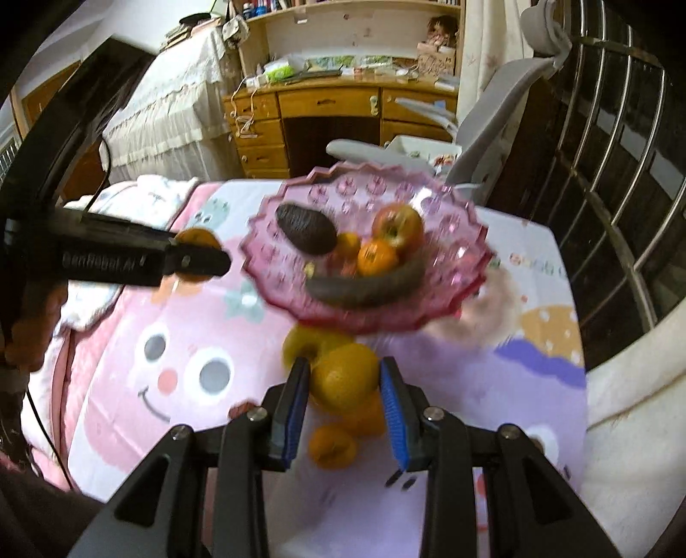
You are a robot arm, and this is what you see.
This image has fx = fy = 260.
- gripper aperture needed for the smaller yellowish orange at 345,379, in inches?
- 1.3 in
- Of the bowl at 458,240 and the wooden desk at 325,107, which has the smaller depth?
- The bowl
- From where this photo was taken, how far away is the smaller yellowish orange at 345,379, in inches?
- 4.2 in
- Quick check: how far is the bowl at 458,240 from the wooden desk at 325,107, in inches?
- 41.8 in
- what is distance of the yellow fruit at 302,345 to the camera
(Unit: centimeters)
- 21.0 cm
